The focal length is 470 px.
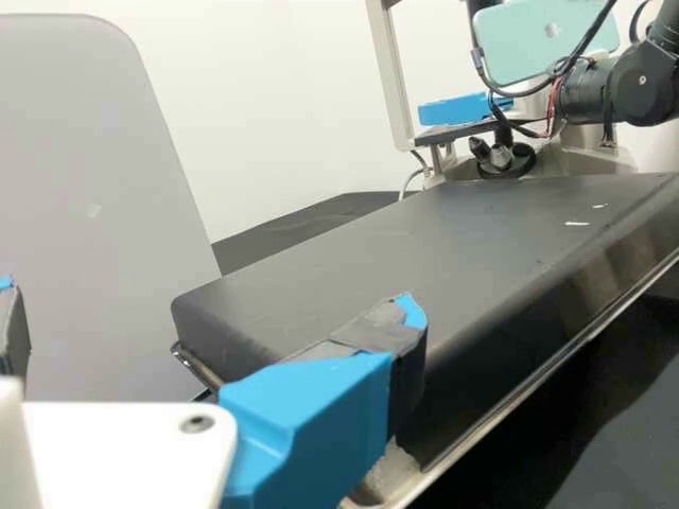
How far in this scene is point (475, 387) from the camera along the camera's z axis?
23.6 cm

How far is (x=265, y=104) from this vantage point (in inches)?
58.71

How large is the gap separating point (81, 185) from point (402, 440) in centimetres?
35.4

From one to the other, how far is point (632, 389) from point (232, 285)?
0.317 metres

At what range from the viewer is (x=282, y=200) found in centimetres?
157.9

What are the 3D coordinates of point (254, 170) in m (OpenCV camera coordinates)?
(-0.263, -0.271, 1.494)

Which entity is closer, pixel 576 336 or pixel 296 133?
pixel 576 336

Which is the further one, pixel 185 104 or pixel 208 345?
pixel 185 104

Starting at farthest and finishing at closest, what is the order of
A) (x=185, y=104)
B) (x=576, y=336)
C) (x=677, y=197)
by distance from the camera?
(x=185, y=104) → (x=677, y=197) → (x=576, y=336)

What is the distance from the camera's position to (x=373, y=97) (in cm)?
145.9

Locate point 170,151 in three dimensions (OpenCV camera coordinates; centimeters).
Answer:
(-16.5, -10.4, 47.1)

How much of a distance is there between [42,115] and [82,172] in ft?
0.171

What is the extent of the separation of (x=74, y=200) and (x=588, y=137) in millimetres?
605

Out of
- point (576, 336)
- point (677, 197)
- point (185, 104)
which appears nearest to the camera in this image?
point (576, 336)

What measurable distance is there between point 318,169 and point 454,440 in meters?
1.478

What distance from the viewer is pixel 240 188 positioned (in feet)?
4.834

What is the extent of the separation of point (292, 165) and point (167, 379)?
1183 millimetres

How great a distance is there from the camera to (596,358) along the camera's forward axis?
1.260 feet

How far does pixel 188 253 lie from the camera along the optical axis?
484 mm

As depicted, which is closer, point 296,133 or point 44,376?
point 44,376

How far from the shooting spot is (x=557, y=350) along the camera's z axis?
0.276 m

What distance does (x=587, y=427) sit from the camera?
1.042 feet

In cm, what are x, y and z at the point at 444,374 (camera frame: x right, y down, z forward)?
(5.1, 5.7, 22.6)
